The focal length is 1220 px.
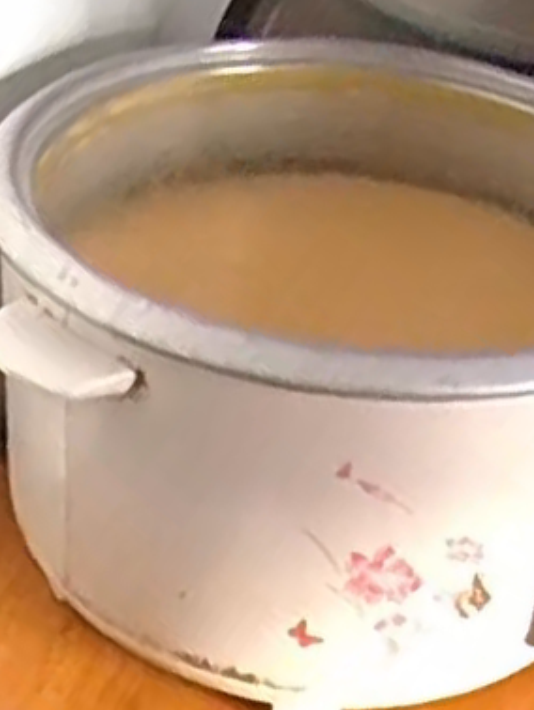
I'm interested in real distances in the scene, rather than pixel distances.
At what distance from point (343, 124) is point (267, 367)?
392 mm

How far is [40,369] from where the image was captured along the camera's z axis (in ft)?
1.970

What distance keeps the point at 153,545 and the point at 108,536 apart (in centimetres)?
2.7

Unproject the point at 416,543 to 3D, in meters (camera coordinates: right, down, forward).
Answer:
(0.074, 0.093, 0.607)

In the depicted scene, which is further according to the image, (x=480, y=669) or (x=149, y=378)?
(x=480, y=669)

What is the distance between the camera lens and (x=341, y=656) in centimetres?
64.6

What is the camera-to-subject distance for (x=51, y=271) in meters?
0.586

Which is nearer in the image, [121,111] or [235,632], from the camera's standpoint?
[235,632]

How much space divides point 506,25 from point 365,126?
0.530 feet

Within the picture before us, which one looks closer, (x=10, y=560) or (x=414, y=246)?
(x=10, y=560)

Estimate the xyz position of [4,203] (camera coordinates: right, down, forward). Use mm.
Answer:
(-134, -77, 627)

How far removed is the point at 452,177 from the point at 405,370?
0.400 m

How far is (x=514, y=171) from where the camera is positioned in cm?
85.8

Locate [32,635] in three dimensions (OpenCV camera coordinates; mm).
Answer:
(-136, 163, 724)

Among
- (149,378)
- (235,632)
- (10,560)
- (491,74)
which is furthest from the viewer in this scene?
(491,74)

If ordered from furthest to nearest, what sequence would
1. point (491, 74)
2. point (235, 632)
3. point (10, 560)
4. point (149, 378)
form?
1. point (491, 74)
2. point (10, 560)
3. point (235, 632)
4. point (149, 378)

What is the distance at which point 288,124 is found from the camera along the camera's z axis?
89.3 centimetres

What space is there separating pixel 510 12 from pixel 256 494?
50.7 cm

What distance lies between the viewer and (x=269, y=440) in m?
0.579

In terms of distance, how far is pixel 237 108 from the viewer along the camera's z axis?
0.867 meters

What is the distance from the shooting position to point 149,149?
0.847m

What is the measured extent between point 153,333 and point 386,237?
36.2cm

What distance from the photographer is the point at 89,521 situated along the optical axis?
655mm
